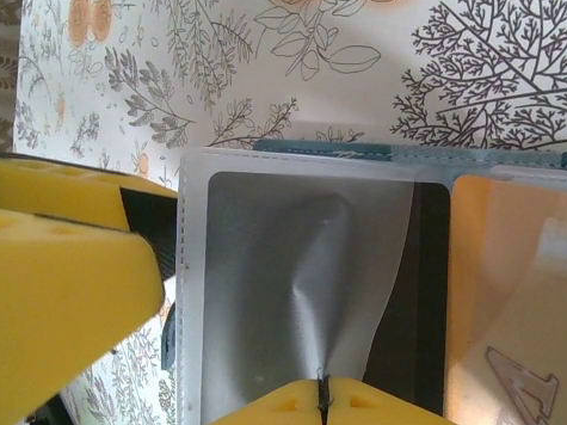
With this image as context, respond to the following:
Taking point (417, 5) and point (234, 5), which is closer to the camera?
point (417, 5)

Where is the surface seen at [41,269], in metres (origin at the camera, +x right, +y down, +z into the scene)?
(-0.038, 0.009, 0.075)

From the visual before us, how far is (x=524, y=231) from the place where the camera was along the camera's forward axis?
0.281ft

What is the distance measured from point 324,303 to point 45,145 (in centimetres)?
34.9

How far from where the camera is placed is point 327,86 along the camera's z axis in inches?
5.96

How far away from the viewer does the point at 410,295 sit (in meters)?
0.104

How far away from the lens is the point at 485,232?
92 millimetres

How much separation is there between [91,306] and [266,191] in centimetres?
4.1

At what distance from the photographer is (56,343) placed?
77 millimetres

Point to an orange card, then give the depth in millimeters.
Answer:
[565, 297], 80 millimeters

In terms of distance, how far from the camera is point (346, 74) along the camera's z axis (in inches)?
5.72

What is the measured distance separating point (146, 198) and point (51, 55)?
0.967 ft

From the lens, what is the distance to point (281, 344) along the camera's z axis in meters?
0.102

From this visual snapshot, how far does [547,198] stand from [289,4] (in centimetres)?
11.7

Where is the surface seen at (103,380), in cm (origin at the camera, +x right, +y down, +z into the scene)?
(-11.7, 10.9, 30.8)

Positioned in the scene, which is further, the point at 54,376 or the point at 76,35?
the point at 76,35

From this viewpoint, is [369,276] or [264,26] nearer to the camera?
[369,276]

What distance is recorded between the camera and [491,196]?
0.091 m
